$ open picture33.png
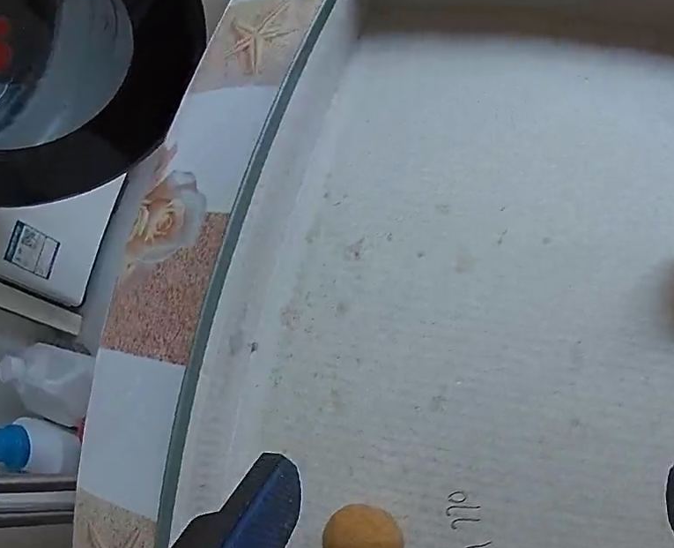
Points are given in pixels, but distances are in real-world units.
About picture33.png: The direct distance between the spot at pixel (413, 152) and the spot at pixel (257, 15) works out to 134 mm.
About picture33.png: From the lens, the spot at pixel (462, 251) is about 179 mm away.
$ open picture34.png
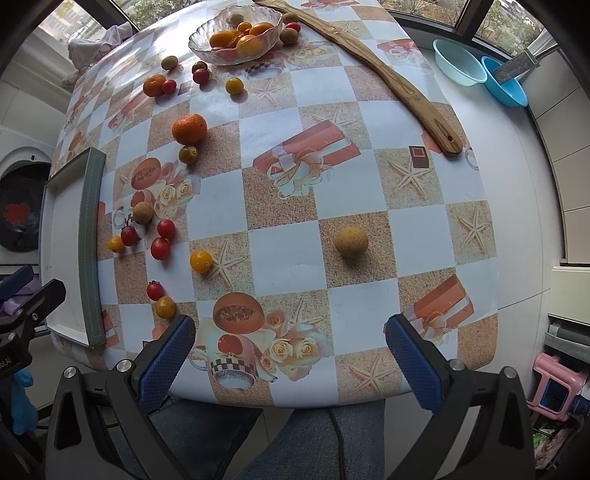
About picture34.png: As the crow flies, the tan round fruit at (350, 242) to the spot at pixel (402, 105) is 177 mm.
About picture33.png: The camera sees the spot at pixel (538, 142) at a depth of 184 mm.
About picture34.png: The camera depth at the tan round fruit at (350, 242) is 175 mm.
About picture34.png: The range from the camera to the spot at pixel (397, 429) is 663 mm.
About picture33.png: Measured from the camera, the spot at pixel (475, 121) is 195 mm away.
